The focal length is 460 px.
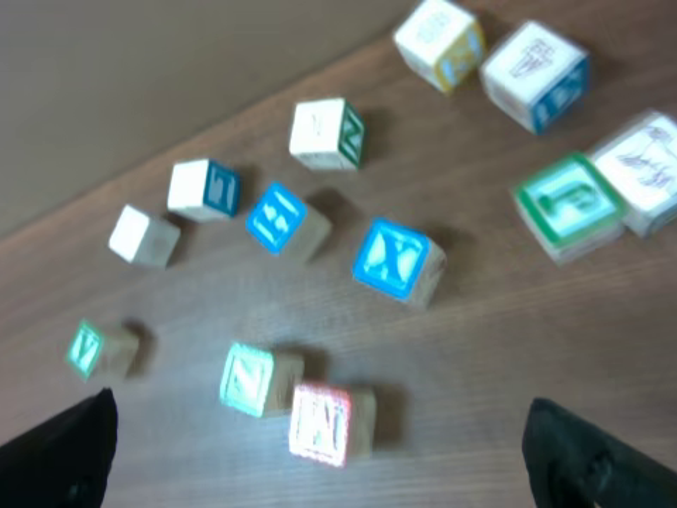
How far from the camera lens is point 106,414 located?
0.292 ft

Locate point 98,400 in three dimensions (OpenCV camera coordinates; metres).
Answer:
(-0.047, 0.028, 0.086)

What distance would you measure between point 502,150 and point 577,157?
0.158 ft

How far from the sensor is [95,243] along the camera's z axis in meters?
0.359

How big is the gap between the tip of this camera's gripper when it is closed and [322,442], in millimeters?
121

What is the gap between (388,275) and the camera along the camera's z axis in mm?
208

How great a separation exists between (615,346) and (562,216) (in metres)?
0.059

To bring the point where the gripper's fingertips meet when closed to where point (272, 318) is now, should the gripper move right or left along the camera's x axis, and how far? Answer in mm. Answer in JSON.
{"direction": "left", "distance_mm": 35}

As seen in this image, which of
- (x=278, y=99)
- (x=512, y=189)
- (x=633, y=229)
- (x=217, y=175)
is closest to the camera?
(x=633, y=229)

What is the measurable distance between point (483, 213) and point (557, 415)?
15.4 cm

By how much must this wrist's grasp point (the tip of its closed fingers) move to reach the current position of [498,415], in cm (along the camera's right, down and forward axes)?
(7.5, 3.7, 10.9)

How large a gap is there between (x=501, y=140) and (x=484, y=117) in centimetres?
1.6

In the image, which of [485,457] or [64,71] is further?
[64,71]

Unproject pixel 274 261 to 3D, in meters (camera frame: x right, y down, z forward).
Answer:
(-0.039, 0.005, 0.276)

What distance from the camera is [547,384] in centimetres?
19.8

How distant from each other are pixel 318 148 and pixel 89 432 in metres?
0.187

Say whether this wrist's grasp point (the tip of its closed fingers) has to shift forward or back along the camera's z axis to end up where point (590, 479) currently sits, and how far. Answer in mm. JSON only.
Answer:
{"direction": "back", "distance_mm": 21}

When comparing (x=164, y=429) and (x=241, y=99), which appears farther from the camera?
(x=241, y=99)

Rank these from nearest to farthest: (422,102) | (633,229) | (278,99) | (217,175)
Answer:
1. (633,229)
2. (422,102)
3. (217,175)
4. (278,99)

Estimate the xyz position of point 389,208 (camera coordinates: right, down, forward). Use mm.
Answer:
(28, -25, 250)

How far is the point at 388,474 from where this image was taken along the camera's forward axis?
0.219 meters

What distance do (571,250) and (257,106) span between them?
218 mm

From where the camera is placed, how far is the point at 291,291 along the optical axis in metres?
0.267

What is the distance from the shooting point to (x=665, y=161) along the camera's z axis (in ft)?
0.560

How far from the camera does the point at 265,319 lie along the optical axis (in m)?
0.270

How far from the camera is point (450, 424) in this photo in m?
0.212
